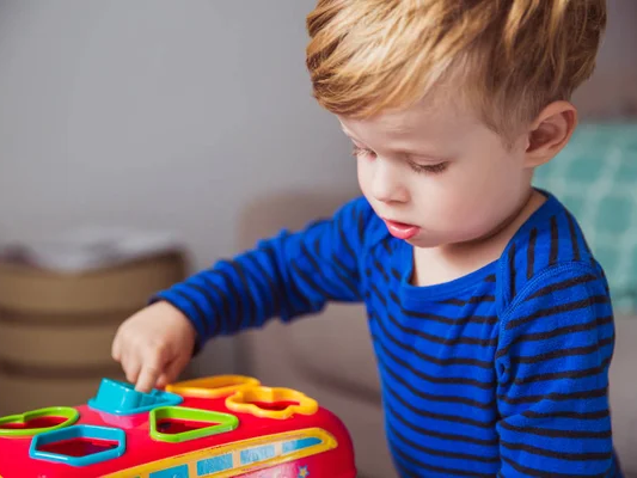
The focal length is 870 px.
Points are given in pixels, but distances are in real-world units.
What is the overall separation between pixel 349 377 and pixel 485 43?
0.94 m

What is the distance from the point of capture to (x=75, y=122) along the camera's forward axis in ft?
6.69

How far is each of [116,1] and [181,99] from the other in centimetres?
27

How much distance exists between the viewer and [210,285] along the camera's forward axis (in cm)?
87

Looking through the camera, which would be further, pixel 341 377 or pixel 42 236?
pixel 42 236

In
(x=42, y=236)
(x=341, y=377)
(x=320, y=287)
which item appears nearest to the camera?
(x=320, y=287)

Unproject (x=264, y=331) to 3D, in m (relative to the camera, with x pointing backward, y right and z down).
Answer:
(-1.63, -0.10, 0.17)

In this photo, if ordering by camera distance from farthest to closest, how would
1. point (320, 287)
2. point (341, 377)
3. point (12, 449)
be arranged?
point (341, 377) > point (320, 287) > point (12, 449)

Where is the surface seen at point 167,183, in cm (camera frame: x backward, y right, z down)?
(-216, -37, -14)

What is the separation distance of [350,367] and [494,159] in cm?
85

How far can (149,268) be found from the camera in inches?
67.9

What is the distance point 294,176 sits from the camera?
227 cm

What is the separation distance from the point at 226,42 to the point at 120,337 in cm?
146

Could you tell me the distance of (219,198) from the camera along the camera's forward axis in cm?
220

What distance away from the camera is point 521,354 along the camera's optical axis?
0.66 meters

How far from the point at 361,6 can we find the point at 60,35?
5.02 ft

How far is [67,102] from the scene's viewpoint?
2.02m

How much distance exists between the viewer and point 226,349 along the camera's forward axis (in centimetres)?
221

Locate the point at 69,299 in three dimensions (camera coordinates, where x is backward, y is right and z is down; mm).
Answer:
(-1642, -469, 114)

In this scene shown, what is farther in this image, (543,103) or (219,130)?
(219,130)

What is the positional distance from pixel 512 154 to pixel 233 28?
5.23 feet

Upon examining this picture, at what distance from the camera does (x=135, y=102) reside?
210cm

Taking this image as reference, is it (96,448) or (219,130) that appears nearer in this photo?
(96,448)
